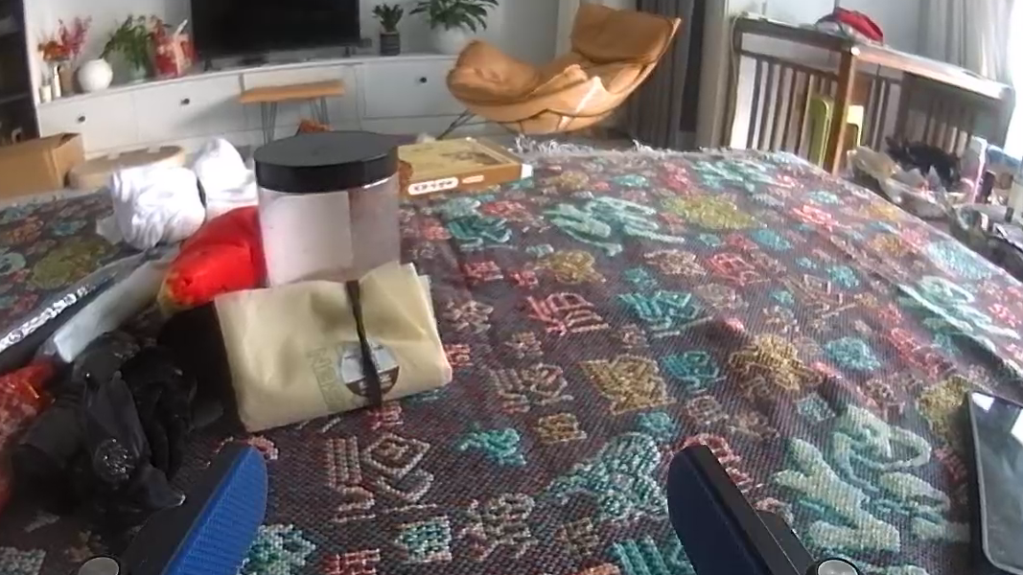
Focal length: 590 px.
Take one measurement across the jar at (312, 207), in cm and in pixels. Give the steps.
Real span ≈ 8.0 cm
Endpoints: (259, 212), (398, 200)
Apparent span = √((398 - 259)² + (212 - 200)²) = 140 px
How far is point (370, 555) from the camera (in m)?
0.23
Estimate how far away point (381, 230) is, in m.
0.33
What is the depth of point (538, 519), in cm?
24.4
